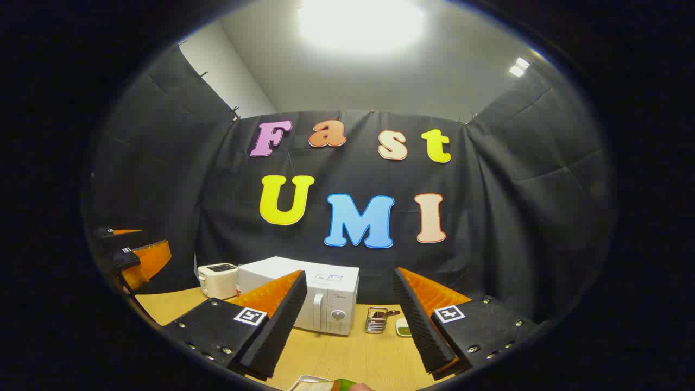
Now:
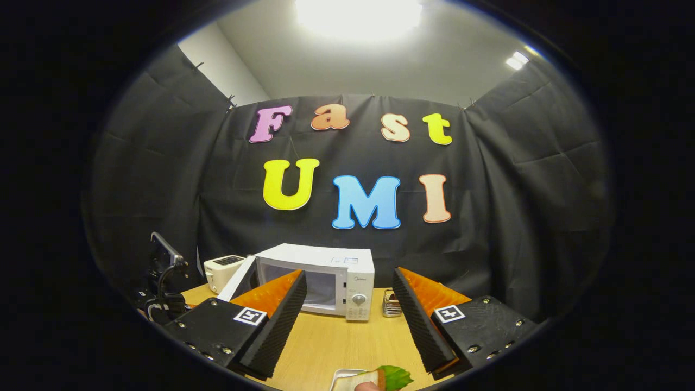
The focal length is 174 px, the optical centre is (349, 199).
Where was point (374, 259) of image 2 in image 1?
[362, 277]
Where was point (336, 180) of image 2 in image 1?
[330, 198]
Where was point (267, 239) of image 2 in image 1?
[261, 251]
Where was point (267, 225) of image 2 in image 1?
[263, 238]
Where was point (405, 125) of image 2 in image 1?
[403, 142]
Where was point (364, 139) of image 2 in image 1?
[360, 157]
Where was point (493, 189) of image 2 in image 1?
[491, 207]
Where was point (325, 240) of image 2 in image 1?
[316, 256]
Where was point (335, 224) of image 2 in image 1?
[327, 241]
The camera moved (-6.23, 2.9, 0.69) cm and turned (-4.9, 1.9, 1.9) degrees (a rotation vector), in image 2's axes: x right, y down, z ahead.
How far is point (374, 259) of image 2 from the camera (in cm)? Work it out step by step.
Match in image 1: (362, 277)
Lens distortion: too large to triangulate
Estimated depth ~ 80.4 cm
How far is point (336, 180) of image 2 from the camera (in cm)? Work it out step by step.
Match in image 1: (330, 198)
Lens distortion: small
With the camera's turn undone = (330, 198) rotated by (4.9, -1.9, -1.9) degrees = (324, 184)
Disparity in x = 324 - 336 = -12 px
Pixels from centre = 324 - 349 = -25 px
Depth = (focal length * move right - pixels from centre * move ahead) / disparity = (174 * (-6.23) - (-25) * 0.69) / (-12) = (-1084.02 - (-17.25)) / (-12) = -1066.77 / (-12) = 88.9 cm
